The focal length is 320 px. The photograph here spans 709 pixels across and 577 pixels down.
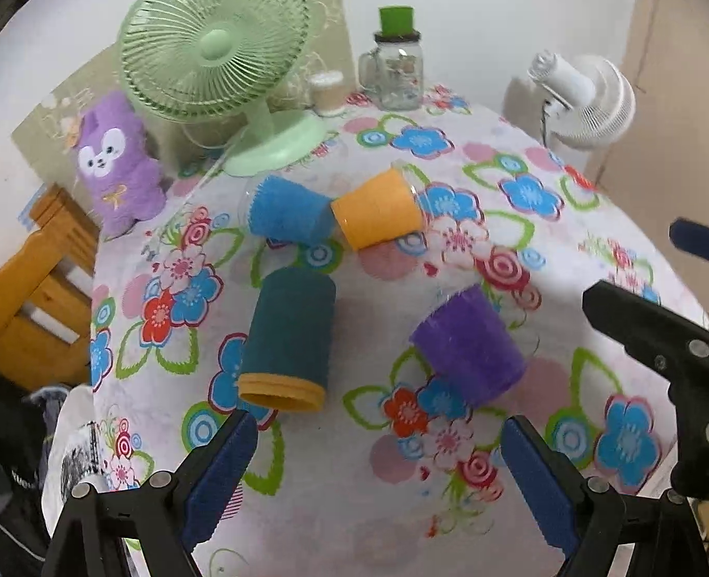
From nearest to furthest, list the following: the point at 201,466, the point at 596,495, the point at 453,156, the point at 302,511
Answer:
the point at 596,495 < the point at 201,466 < the point at 302,511 < the point at 453,156

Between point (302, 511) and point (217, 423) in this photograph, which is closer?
point (302, 511)

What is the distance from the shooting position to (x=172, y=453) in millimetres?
238

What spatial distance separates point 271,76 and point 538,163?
1.221 feet

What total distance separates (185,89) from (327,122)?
0.912 feet

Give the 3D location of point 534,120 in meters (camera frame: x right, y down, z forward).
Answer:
(0.570, -0.575, 0.825)

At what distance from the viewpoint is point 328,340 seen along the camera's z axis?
0.817ft

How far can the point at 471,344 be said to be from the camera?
19.9 cm

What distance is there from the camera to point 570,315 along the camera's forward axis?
25.6 centimetres

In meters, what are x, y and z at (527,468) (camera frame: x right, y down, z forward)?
(0.056, 0.057, 0.080)

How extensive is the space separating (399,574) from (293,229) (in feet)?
1.04

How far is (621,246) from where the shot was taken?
290mm

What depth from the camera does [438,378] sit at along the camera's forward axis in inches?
9.70

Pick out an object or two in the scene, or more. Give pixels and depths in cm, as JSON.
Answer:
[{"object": "purple cup", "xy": [470, 344], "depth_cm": 19.9}, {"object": "blue cup", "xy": [288, 214], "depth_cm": 30.2}, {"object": "orange cup", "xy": [376, 215], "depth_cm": 28.5}, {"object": "dark teal cup", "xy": [290, 336], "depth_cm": 22.7}]

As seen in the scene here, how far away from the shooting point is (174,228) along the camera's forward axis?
0.41 metres

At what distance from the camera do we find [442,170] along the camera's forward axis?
1.264 ft

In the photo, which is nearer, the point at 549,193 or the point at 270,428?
the point at 270,428

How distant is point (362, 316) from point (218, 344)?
0.481 feet
